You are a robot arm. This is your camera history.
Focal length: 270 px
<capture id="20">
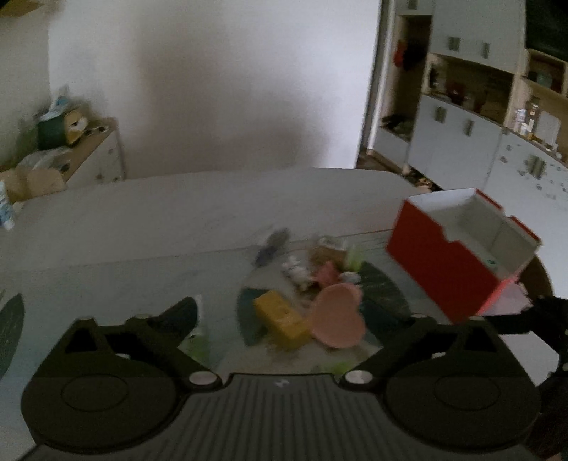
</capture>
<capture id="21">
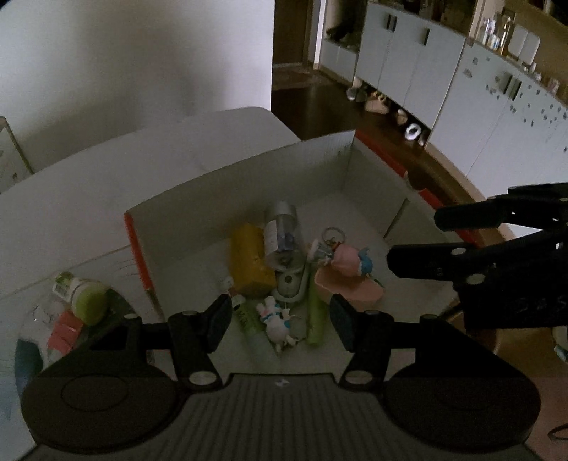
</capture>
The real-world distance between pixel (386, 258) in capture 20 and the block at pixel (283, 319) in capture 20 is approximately 25 centimetres.
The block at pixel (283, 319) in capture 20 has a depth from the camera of 30 centimetres.
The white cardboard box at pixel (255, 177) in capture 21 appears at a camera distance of 28 centimetres.
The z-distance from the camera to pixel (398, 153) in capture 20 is 270 centimetres.
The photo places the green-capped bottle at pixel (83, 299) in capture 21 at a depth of 23 centimetres.
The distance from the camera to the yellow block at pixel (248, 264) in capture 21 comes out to 27 centimetres.
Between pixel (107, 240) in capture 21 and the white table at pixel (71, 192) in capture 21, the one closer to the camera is pixel (107, 240) in capture 21.
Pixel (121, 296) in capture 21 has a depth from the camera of 28 centimetres.
